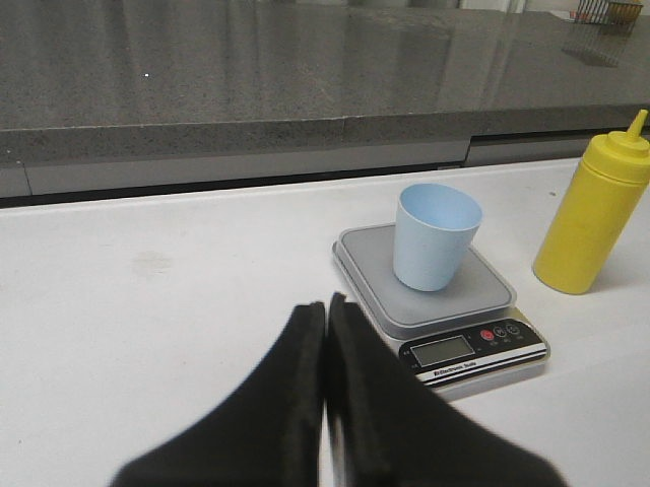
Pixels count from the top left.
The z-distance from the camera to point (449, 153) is 75 centimetres.
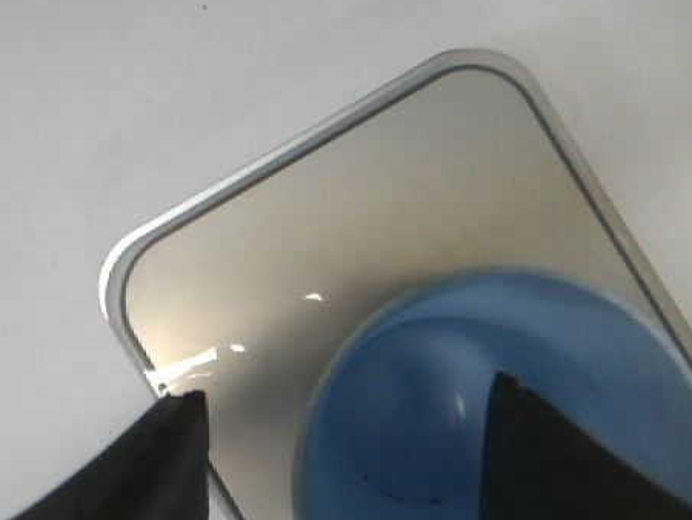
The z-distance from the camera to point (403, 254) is 21 centimetres.
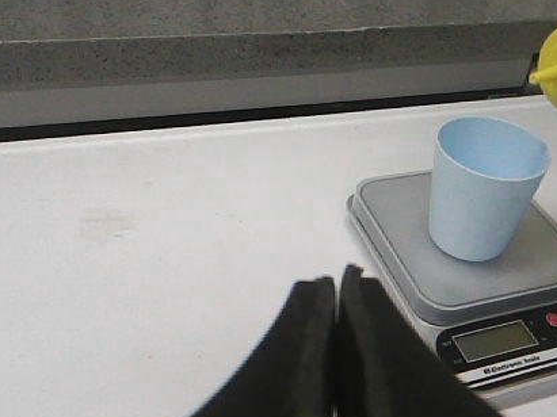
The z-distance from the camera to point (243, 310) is 47 centimetres.
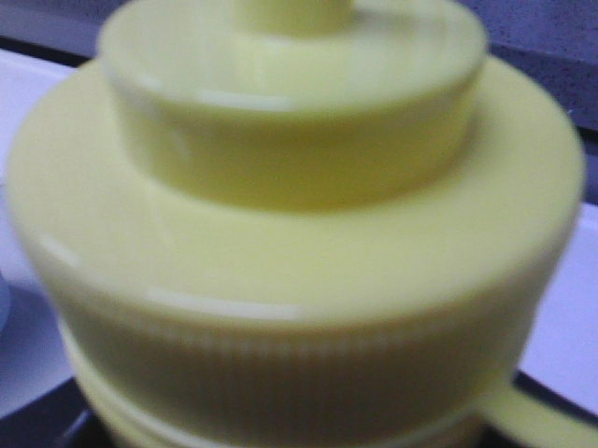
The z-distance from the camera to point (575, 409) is 5 centimetres.
